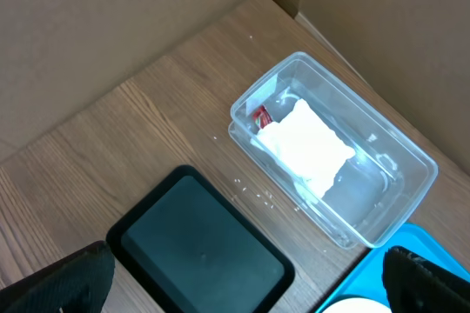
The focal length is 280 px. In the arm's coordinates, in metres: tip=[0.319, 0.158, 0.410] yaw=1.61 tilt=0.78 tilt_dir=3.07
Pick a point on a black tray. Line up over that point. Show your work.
Black tray: pixel (203, 261)
Spot straight below the gripper: (224, 251)
Error right in the picture ≈ -0.036 m
Error up in the picture ≈ -0.016 m
Picture right, in the arm's axes = (cos(yaw), sin(yaw)) = (cos(1.61), sin(1.61)) = (-0.039, 0.999)
Picture up, in the arm's axes = (-sin(yaw), cos(yaw)) = (-0.999, -0.039)
Move = error right × picture right + error up × picture up = -0.036 × (-0.039, 0.999) + (-0.016) × (-0.999, -0.039) = (0.017, -0.035) m
Goal = tip + move = (0.319, 0.158) + (0.017, -0.035) = (0.336, 0.123) m
Length of the move = √(0.017² + (-0.035)²) = 0.039 m
Already lined up (within 0.02 m)? 0.039 ≥ 0.02, so no
